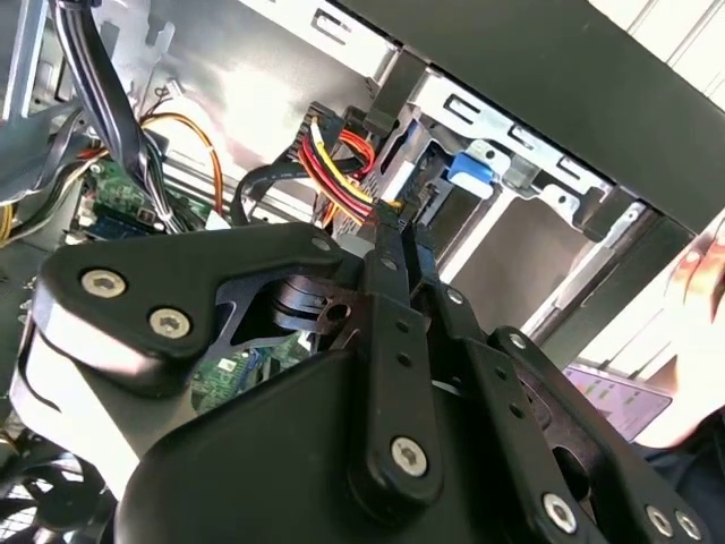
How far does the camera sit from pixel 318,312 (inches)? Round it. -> 4 inches
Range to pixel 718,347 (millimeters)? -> 387 millimeters
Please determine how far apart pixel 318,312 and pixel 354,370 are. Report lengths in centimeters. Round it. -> 3 centimeters
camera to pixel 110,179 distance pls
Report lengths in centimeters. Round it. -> 30 centimeters
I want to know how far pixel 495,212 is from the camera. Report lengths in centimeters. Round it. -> 18 centimeters
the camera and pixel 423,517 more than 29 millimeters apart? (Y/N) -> Y
